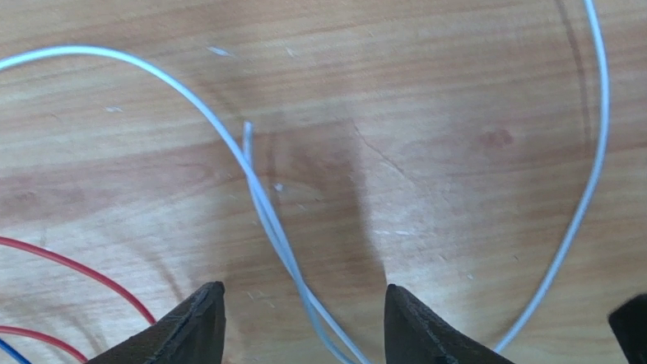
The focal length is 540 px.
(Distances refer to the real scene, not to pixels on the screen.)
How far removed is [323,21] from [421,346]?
93mm

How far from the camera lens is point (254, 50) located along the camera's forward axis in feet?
0.49

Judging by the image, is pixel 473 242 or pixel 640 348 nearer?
pixel 640 348

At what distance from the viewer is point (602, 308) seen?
16.4 centimetres

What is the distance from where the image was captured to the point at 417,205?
157 millimetres

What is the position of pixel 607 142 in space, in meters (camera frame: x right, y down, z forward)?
(0.083, -0.011, 0.160)

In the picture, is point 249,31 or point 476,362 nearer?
point 476,362

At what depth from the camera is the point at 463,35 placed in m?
0.15

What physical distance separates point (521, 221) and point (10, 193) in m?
0.15

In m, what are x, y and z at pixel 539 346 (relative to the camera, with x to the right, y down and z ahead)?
(0.067, 0.051, 0.163)

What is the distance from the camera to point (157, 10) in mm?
147

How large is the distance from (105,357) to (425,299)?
0.320 ft

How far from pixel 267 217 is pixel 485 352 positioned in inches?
3.00

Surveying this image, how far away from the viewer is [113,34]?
0.15 metres

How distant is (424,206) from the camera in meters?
0.16

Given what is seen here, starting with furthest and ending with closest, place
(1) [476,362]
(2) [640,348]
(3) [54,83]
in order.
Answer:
(3) [54,83], (2) [640,348], (1) [476,362]

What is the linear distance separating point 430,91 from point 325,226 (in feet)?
0.16

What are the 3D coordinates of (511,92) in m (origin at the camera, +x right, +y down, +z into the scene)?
(0.053, -0.025, 0.156)

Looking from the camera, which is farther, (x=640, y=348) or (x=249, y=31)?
(x=249, y=31)

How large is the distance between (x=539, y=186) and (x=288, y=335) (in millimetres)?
86

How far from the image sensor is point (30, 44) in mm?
144

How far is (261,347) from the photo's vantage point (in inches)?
6.13

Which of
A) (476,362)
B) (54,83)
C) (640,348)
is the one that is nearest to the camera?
(476,362)
